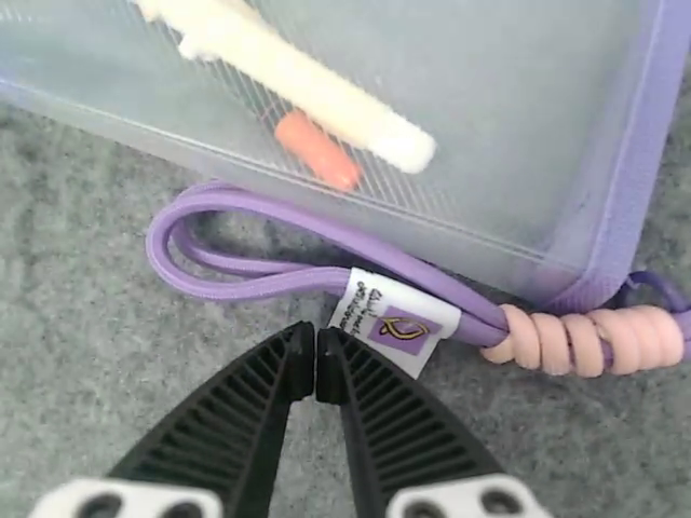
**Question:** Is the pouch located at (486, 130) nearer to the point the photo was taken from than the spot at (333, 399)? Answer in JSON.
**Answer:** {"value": false}

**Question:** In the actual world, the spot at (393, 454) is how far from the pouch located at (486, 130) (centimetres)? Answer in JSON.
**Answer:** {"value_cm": 9.6}

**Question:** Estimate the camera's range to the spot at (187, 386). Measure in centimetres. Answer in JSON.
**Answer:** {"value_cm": 13.6}

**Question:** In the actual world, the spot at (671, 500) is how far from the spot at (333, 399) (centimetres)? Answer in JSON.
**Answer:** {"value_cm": 9.3}

